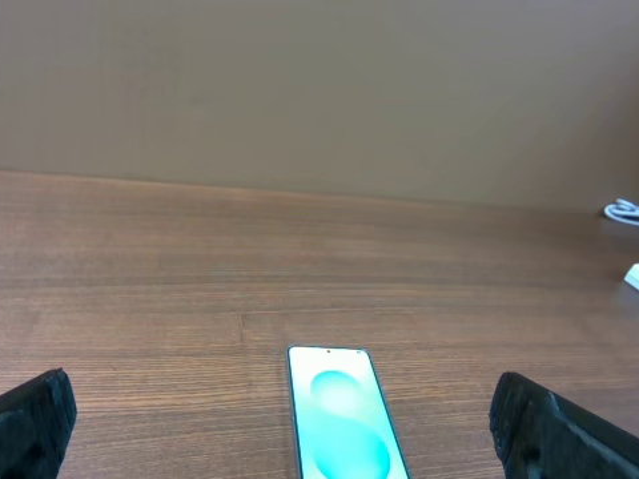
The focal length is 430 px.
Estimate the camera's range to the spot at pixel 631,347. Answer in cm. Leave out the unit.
46.7
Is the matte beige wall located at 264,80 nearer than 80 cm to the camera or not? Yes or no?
yes
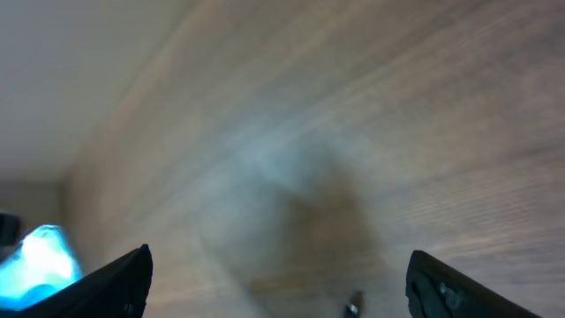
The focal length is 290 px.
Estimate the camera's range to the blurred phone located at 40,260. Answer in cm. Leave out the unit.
14.4
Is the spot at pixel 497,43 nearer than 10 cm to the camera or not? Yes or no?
no
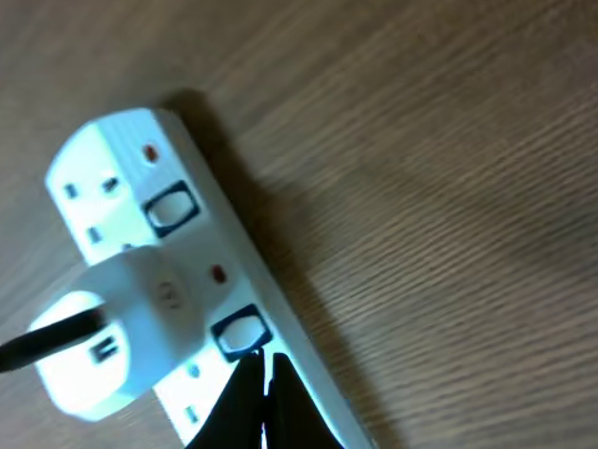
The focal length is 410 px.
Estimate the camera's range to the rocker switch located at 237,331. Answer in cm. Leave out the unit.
14.8
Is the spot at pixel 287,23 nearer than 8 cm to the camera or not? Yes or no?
no
